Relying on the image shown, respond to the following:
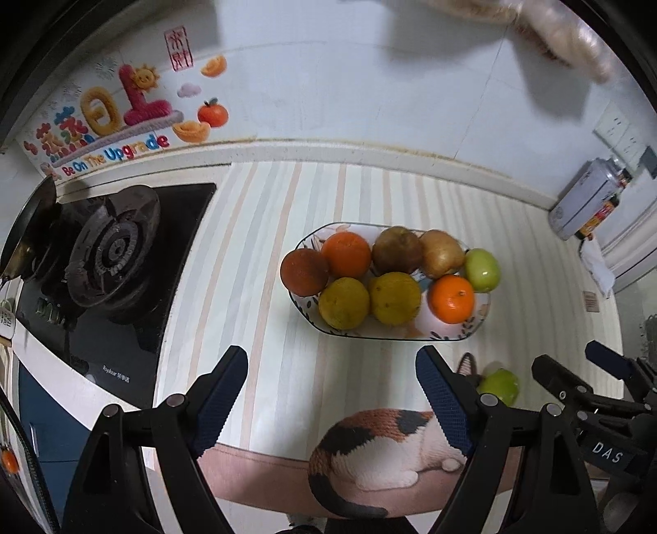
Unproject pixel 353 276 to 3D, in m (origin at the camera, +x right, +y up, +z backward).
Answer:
(0.027, 0.003, -0.296)

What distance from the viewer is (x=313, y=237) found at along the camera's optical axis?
13.24 inches

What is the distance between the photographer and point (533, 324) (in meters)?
0.314

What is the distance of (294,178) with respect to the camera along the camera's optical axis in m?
0.417

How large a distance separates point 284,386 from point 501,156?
53.0 centimetres

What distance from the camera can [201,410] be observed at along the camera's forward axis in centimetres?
6.6

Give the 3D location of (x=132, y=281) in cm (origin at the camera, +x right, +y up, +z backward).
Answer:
(-32.3, -0.4, -31.9)

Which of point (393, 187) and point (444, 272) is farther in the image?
point (393, 187)

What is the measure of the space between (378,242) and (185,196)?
363mm

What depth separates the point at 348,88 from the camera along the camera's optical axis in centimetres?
30.0

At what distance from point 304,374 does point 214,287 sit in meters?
0.174

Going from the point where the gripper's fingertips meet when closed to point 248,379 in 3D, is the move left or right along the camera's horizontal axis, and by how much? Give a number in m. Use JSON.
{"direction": "left", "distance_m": 0.101}

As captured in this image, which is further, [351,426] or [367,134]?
[367,134]

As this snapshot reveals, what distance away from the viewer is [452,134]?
0.344m

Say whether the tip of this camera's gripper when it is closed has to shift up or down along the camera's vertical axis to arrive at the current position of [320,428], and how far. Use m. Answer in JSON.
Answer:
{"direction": "down", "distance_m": 0.142}

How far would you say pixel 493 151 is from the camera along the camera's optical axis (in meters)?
0.352

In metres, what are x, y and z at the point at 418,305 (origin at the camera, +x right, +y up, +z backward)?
(0.098, -0.030, -0.268)

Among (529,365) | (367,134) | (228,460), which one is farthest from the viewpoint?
(367,134)

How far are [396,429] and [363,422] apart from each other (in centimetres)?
4.3

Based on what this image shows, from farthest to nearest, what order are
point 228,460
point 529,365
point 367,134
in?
point 367,134 > point 529,365 > point 228,460

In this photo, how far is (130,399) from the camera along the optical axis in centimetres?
25.0

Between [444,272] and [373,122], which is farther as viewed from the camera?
[373,122]

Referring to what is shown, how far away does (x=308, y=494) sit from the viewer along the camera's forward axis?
0.730 ft

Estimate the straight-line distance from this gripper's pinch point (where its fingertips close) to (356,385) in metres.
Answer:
0.182

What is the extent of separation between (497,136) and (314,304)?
0.424 metres

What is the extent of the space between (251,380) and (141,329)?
0.194 m

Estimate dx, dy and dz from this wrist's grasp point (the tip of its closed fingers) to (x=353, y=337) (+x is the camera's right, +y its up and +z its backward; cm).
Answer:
(2.7, -3.1, -15.0)
